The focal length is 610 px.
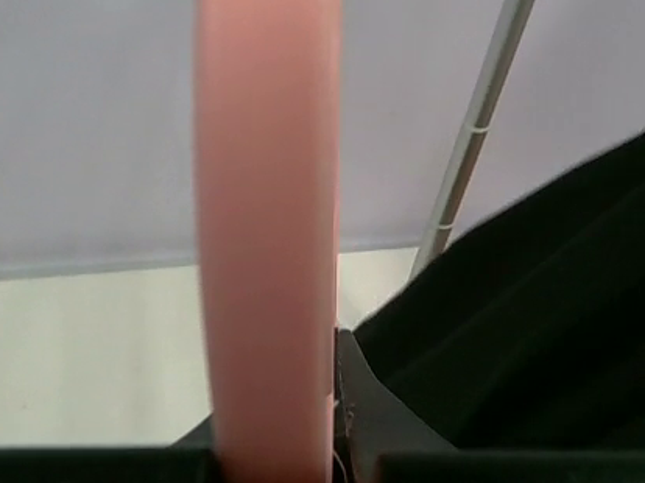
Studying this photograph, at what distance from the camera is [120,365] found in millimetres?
685

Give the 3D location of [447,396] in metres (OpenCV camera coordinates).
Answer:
(0.046, 0.057, 0.218)

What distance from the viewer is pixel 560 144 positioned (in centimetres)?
87.4

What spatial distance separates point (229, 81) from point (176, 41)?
0.62 metres

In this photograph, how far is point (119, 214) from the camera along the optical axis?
0.76m

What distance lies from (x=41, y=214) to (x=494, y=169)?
606 mm

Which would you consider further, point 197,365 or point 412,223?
point 412,223

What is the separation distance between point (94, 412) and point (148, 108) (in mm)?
332

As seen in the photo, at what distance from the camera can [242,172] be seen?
2.30 inches

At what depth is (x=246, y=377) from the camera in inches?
2.39

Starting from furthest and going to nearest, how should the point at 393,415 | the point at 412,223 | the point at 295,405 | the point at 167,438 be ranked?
the point at 412,223
the point at 167,438
the point at 393,415
the point at 295,405

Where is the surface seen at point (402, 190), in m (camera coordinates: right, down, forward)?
(0.112, -0.070, 0.856)

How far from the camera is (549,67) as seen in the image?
0.77 meters

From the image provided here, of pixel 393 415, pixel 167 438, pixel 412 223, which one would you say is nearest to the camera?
pixel 393 415

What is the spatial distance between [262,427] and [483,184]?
87.2 centimetres

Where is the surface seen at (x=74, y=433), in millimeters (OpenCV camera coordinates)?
(-256, 198, 617)

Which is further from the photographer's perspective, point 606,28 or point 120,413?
point 606,28

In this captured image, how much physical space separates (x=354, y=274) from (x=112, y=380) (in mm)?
348

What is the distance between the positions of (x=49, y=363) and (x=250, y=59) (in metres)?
0.70

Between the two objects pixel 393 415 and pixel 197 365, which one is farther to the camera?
pixel 197 365

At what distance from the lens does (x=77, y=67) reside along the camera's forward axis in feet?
2.03

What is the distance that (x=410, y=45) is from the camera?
70.1 centimetres

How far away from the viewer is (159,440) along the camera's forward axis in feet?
2.05
